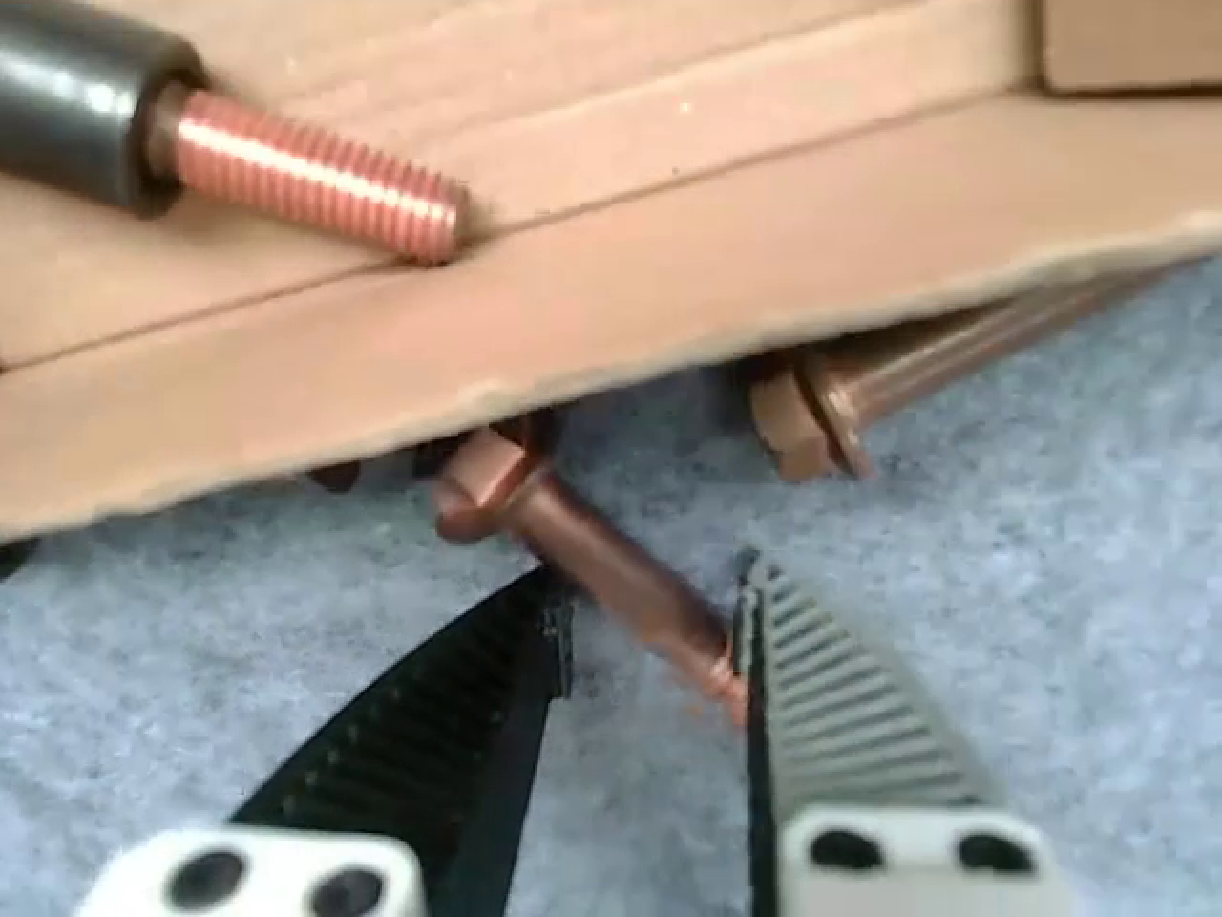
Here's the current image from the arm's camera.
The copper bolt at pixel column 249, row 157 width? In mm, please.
10 millimetres

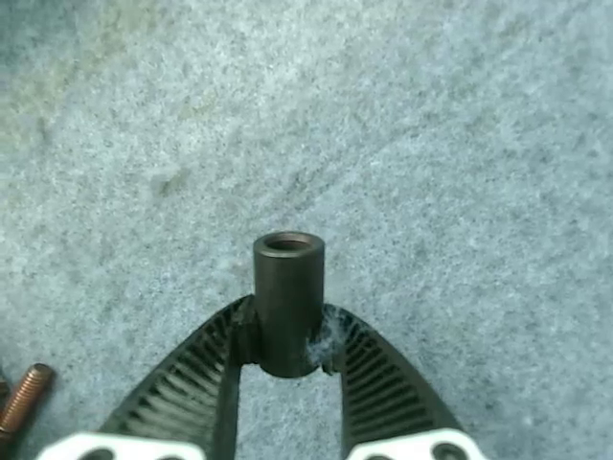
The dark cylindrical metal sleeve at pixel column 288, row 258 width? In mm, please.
17 millimetres

